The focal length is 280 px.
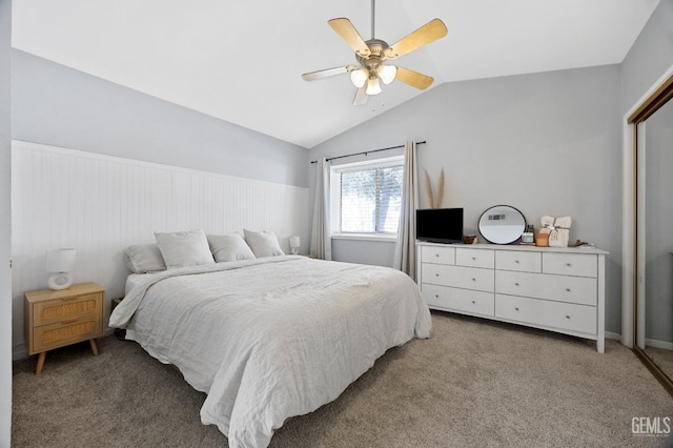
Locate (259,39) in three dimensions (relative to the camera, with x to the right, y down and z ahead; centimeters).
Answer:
(-71, -169, 254)

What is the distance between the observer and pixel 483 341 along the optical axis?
2.65 meters

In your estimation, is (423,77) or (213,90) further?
(213,90)

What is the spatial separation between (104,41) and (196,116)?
3.85ft

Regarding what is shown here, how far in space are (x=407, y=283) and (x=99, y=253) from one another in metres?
2.90

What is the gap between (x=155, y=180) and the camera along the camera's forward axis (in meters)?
3.02

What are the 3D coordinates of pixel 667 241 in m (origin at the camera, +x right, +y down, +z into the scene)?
(2.55, 0.13, 2.14)

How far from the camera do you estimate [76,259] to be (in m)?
2.52

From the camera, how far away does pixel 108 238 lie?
270 cm

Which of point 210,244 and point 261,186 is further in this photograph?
point 261,186

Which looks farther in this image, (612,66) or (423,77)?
(612,66)

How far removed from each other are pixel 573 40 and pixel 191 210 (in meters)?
4.30

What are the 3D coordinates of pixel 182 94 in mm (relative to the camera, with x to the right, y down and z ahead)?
(-1695, -1429, 3055)

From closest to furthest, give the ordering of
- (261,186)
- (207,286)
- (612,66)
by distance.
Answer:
(207,286), (612,66), (261,186)

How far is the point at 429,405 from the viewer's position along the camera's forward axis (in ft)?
5.65

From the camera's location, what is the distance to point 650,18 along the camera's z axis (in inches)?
85.1

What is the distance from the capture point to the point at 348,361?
5.49ft

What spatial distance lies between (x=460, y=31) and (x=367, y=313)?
277 centimetres

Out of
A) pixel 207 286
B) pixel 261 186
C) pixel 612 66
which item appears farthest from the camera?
pixel 261 186

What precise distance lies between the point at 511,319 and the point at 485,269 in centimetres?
55

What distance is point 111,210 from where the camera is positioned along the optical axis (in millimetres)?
2717

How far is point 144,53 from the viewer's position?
243 centimetres

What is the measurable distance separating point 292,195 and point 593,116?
3.95 m
